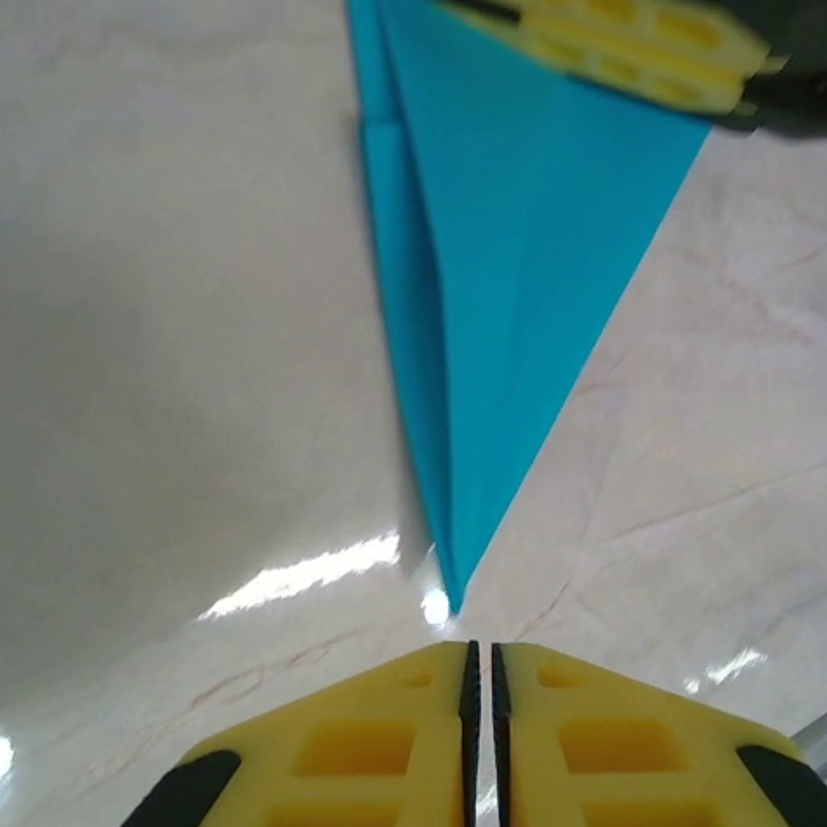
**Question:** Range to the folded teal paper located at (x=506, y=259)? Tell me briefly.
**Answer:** Estimated at 5.5 in.

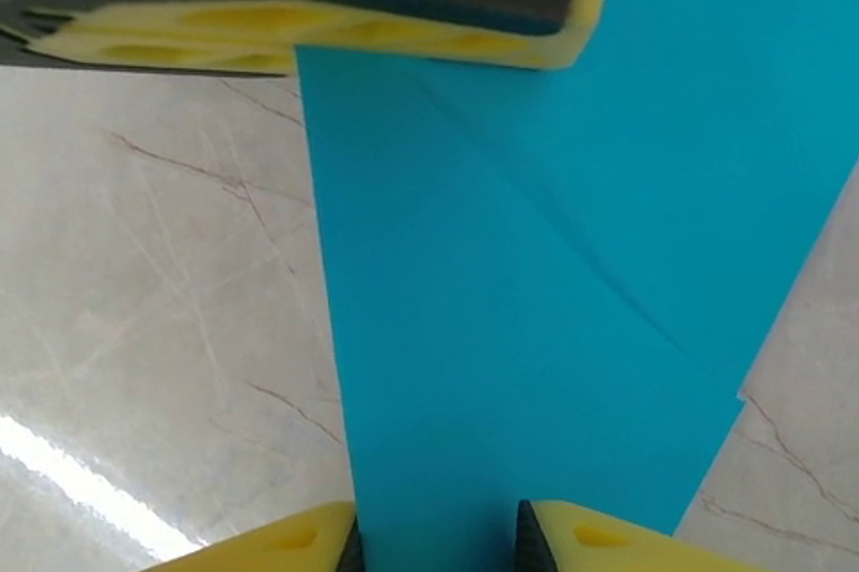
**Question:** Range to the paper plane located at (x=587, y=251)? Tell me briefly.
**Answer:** Estimated at 4.6 in.

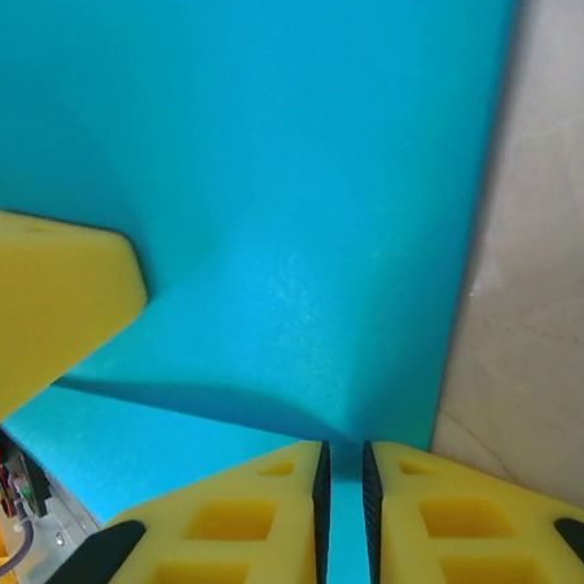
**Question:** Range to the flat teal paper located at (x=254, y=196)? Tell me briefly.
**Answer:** Estimated at 3.3 in.

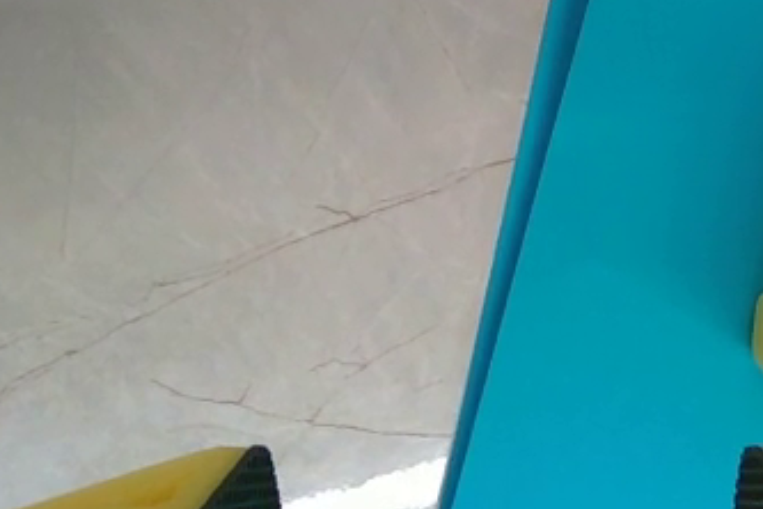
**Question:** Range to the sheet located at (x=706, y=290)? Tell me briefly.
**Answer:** Estimated at 8.2 in.

